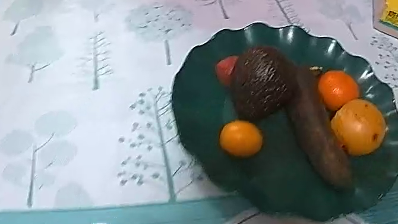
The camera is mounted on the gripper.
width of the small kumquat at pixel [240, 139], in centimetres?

3.8 centimetres.

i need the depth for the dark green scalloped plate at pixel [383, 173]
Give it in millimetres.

323 millimetres.

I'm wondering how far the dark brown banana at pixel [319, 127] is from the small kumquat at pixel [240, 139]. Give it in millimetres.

72 millimetres.

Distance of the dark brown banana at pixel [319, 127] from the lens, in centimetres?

31.9 centimetres.

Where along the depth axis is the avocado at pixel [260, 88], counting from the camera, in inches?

12.7 inches.

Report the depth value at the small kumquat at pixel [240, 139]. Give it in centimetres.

31.2 centimetres.

